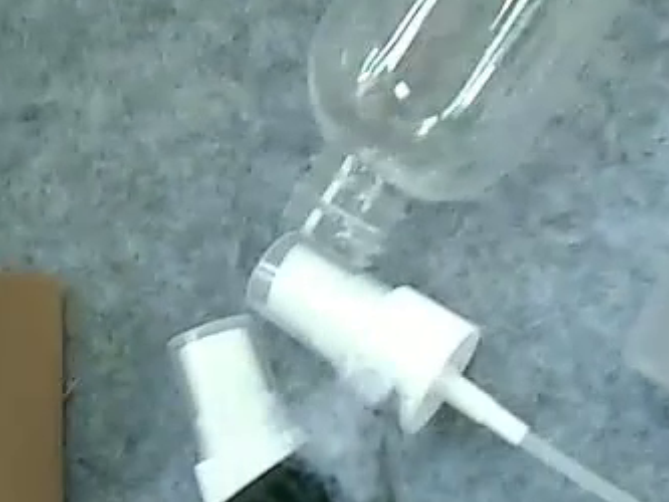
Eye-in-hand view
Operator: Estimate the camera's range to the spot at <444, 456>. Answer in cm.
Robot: About 17.5 centimetres.
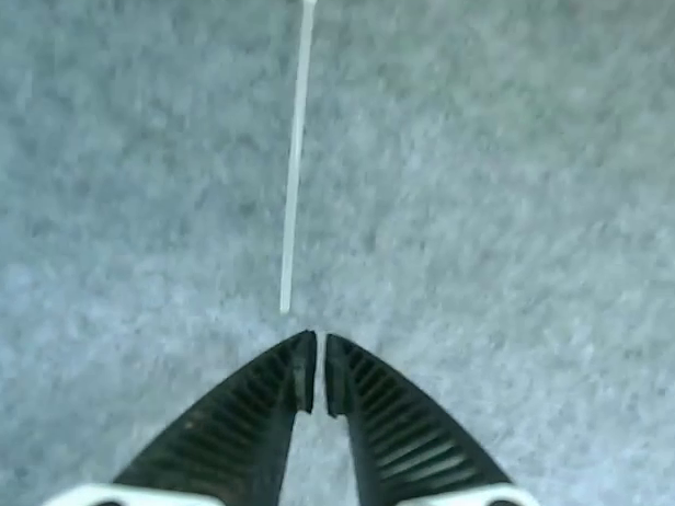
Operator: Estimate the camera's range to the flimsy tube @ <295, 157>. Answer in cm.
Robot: About 15.0 centimetres.
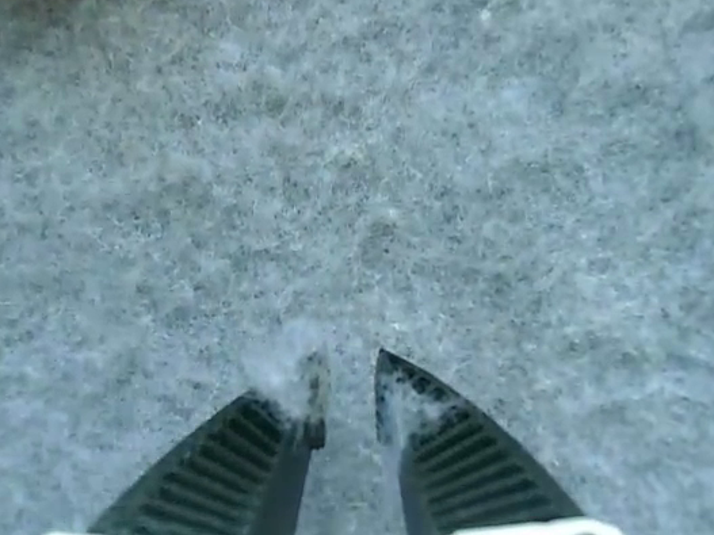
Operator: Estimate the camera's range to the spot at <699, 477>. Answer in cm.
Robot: About 12.6 centimetres.
